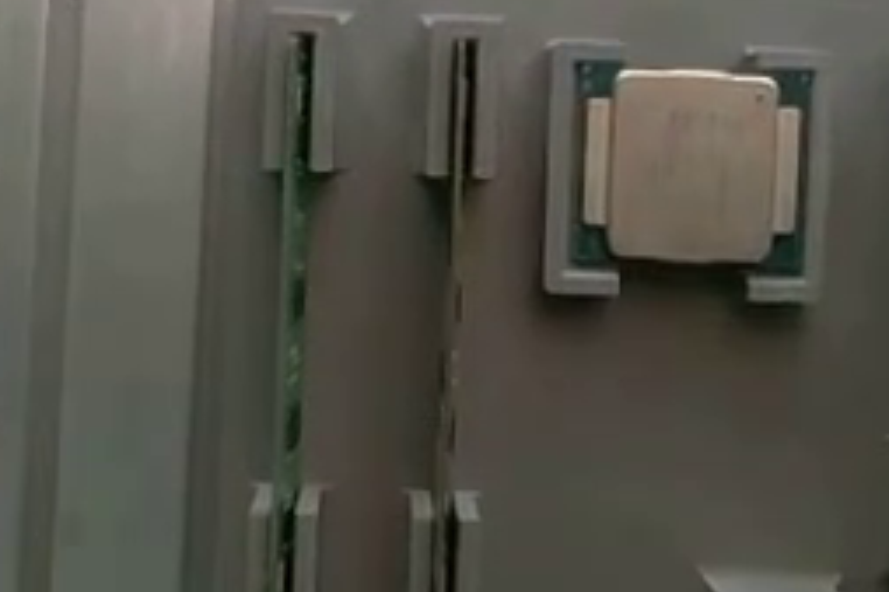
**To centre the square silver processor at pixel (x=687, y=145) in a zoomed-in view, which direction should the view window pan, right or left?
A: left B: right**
B

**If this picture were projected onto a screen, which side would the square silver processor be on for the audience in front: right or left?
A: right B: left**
A

